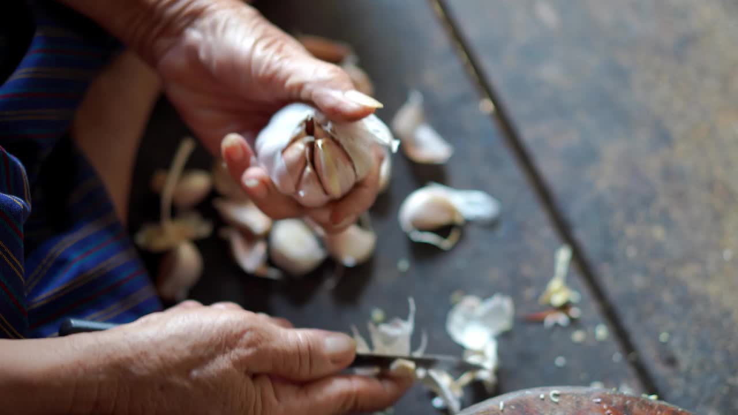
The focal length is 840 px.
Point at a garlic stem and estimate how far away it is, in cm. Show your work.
Location: (174, 180)
Endpoints: (165, 231), (187, 136)
Size in the image = √((187 − 165)² + (231 − 136)²) = 98 px
Actual size ≈ 4.7 cm
Distance from the camera = focal length × actual size / size in the image = 840 × 4.7 / 98 = 40.3 cm
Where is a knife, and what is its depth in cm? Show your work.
Location: (357, 362)
Endpoints: (59, 327), (481, 368)
Size in the image = √((481 − 59)² + (368 − 327)²) = 424 px
Actual size ≈ 16.8 cm
Distance from the camera = focal length × actual size / size in the image = 840 × 16.8 / 424 = 33.3 cm
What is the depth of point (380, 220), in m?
0.414
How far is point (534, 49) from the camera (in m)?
0.463
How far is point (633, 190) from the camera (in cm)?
41.6
